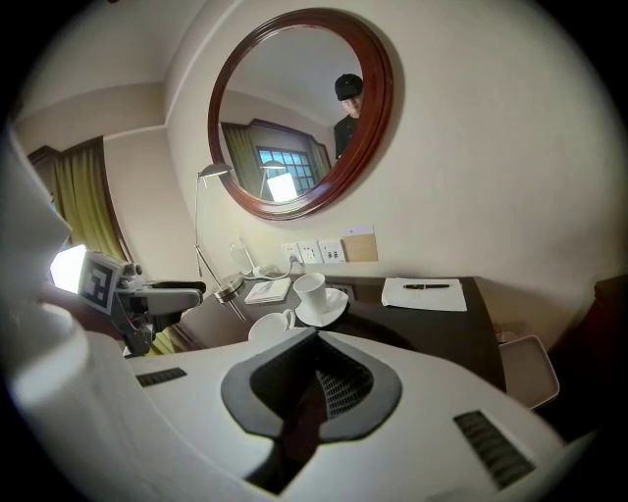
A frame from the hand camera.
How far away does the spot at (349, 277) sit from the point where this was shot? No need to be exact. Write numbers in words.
five hundred thirteen millimetres
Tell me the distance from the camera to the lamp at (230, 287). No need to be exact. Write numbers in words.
six hundred sixty-two millimetres
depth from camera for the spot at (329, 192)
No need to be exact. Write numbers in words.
three hundred ninety-seven millimetres
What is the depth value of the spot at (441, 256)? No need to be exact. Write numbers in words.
three hundred thirty-four millimetres
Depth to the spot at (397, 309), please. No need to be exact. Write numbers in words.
three hundred twenty-one millimetres
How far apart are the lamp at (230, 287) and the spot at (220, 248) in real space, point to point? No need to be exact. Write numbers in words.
four hundred ninety-three millimetres
